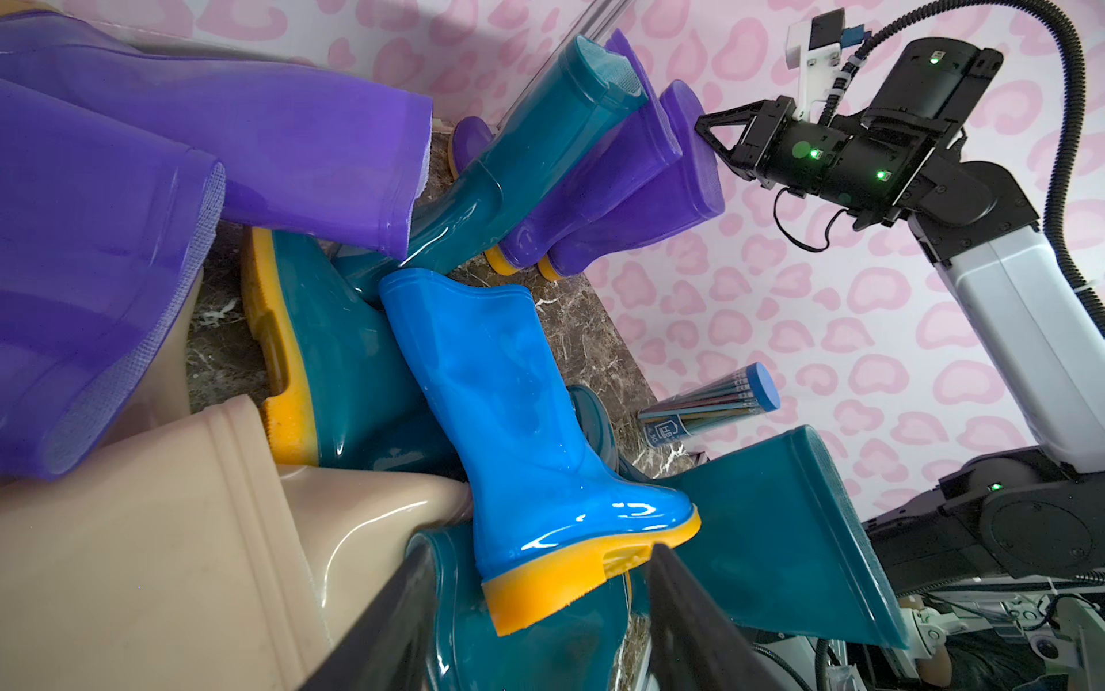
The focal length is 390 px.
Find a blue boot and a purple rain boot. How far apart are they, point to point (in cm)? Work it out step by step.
Blue boot: at (570, 524), depth: about 25.5 cm
Purple rain boot: at (681, 197), depth: about 47.2 cm
Gap in the image plane: about 31.8 cm
Depth gap = 47.2 - 25.5 = 21.7 cm
Straight-line distance = sqrt(gap in the image plane^2 + depth gap^2) = sqrt(31.8^2 + 21.7^2) = 38.5 cm
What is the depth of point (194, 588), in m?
0.16
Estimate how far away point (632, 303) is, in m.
0.79
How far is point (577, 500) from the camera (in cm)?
26.9
